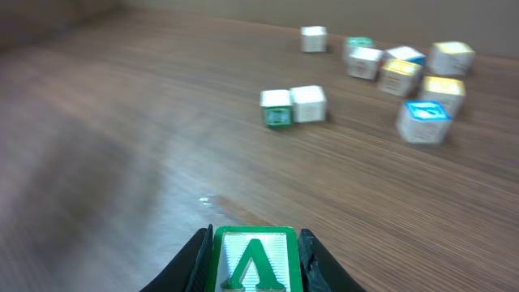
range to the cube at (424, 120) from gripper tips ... 0.223 metres
